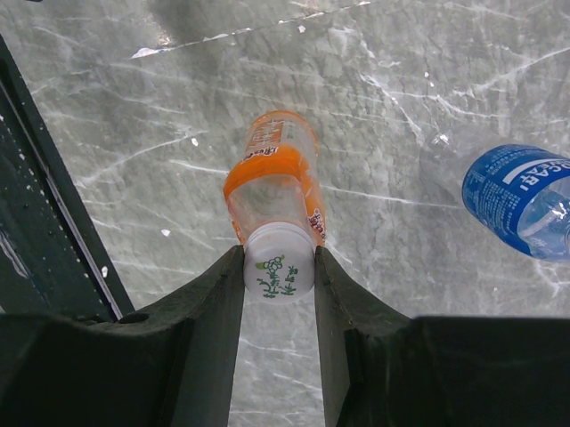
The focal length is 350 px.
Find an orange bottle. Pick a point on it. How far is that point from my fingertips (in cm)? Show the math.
Where the fingertips would meet: at (279, 254), depth ≈ 14.9 cm
Orange bottle: at (272, 189), depth ≈ 17.0 cm
Ahead = object depth - fingertip depth = 17.0 - 14.9 = 2.1 cm
Right of the fingertips ≈ -0.4 cm
Down from the fingertips ≈ -2.9 cm
Total distance = √(ahead² + right² + down²) = √(2.1² + (-0.4)² + (-2.9)²) = 3.6 cm
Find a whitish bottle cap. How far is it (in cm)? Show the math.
Position in the image: (280, 248)
Edge pixels: (278, 221), (278, 303)
Apparent size = 303 - 221 = 82 px
True size ≈ 3.4 cm
Depth = focal length × true size / apparent size = 350 × 3.4 / 82 = 14.5 cm
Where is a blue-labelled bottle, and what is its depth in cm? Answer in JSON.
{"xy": [511, 184], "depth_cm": 21.2}
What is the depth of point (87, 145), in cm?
33.9
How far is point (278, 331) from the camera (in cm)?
43.9
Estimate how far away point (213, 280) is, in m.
0.102
